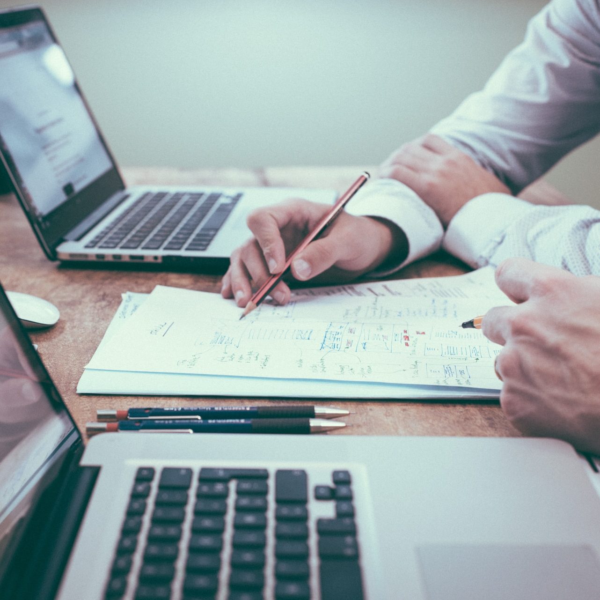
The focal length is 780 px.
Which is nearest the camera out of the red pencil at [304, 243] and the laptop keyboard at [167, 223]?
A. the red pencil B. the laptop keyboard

A.

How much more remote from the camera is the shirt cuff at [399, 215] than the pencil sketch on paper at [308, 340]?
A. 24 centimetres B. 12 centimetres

B.

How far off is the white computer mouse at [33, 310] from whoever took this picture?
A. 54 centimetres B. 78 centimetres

A.

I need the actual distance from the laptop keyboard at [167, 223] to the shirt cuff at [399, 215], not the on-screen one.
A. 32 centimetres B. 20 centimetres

B.

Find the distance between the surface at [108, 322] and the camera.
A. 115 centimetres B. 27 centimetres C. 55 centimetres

C.

